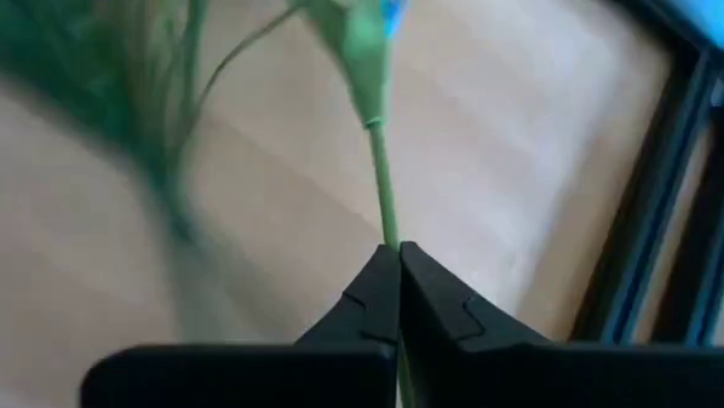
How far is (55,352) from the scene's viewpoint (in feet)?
0.53

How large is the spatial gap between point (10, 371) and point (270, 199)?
12.5 cm

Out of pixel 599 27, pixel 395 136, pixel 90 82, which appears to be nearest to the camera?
pixel 90 82

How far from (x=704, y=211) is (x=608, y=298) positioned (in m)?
0.10

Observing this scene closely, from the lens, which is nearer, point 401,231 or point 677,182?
point 401,231

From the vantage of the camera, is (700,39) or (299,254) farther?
(700,39)

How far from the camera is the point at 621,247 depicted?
0.24 m

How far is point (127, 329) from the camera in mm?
170

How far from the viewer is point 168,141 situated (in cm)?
18.6

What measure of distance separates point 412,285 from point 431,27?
20.1cm

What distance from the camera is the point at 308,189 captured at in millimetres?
201

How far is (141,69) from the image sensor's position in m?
0.18

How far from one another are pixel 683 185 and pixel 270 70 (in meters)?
0.28

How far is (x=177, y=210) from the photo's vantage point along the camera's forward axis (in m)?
0.18

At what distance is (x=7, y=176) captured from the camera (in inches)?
6.54

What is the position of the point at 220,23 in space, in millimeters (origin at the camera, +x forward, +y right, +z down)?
(202, -74, -95)

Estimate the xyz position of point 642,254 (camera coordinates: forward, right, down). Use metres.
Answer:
(0.239, 0.172, 0.031)
